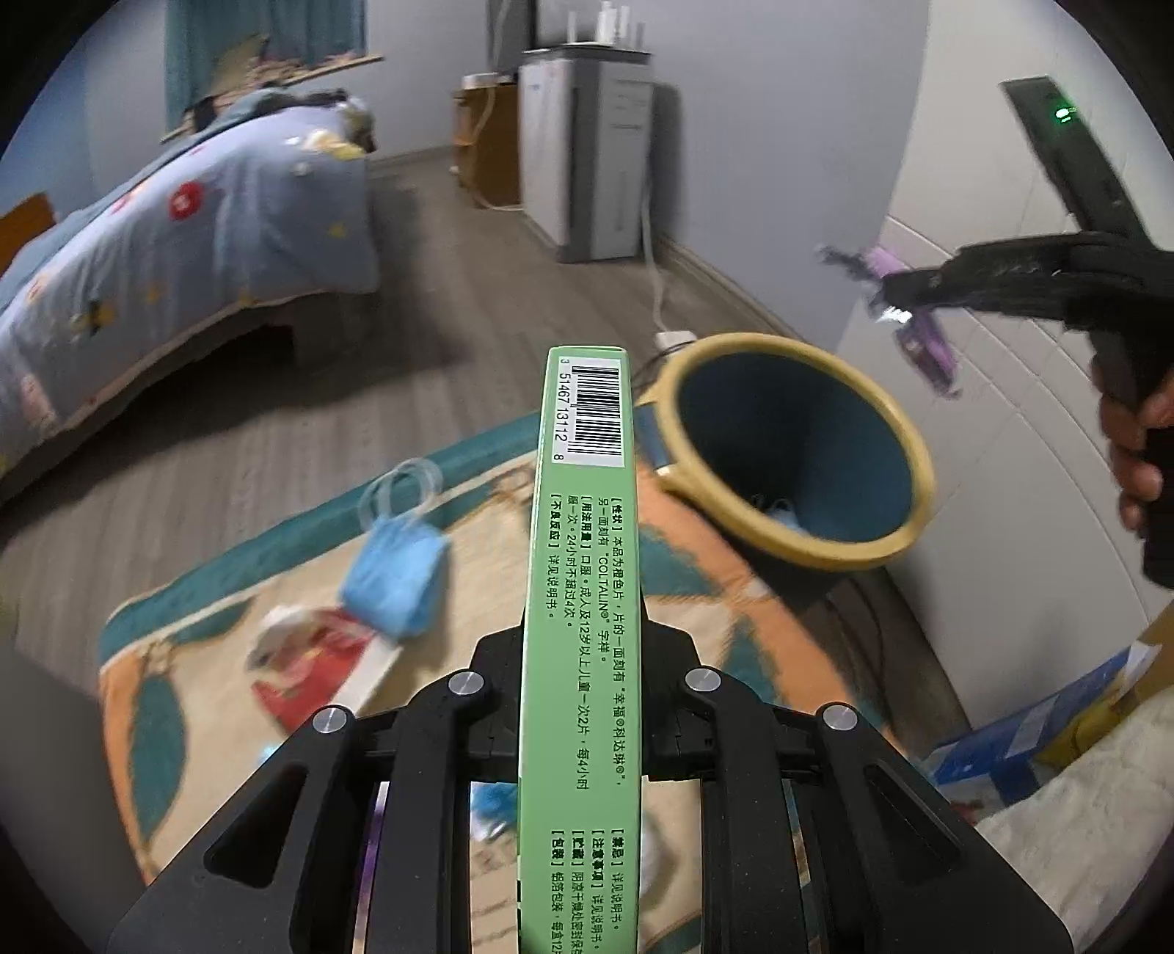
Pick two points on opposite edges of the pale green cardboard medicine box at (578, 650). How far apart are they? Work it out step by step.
Real size ≈ 1.8 cm
Endpoints: (524, 650), (639, 650)
Apparent size = 639 - 524 = 115 px
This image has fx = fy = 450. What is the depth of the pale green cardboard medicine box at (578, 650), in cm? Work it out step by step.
Depth = focal length · real size / apparent size = 450 · 1.8 / 115 = 7.0 cm
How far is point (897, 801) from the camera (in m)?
0.044
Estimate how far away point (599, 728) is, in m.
0.061
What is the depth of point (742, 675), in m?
0.233
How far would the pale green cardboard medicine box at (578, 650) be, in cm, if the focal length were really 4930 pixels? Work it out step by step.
Depth = focal length · real size / apparent size = 4930 · 1.8 / 115 = 77.2 cm
